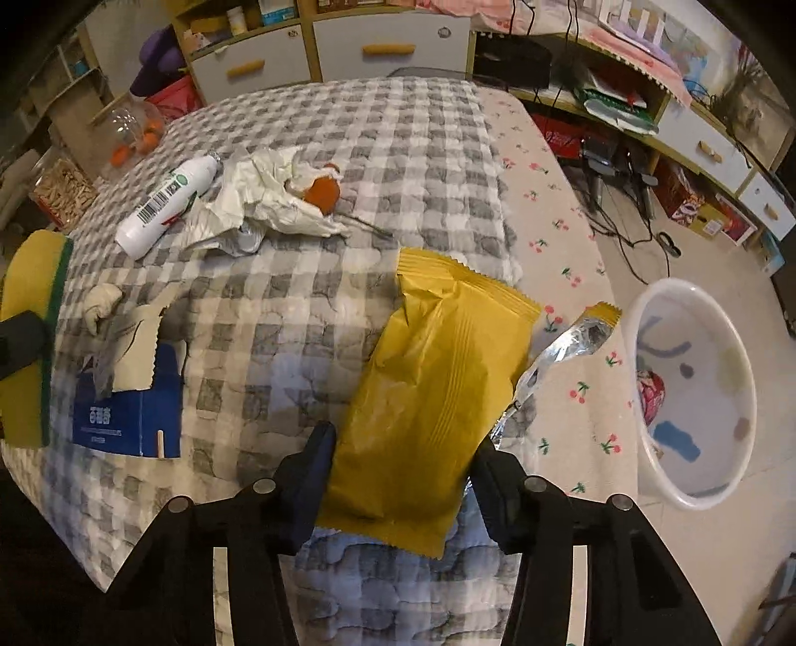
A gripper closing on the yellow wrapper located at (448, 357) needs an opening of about 49 millimeters.
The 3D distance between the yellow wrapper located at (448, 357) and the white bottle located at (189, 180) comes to 247 millimeters.
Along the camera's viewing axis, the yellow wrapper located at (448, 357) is 107 millimeters out.
